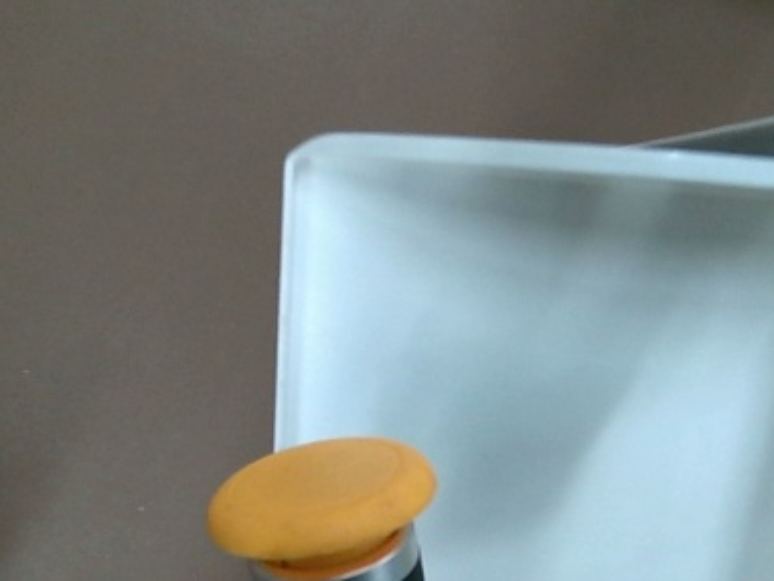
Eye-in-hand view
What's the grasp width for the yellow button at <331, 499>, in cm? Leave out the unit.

3.9

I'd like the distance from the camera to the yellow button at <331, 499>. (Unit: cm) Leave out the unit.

13.8

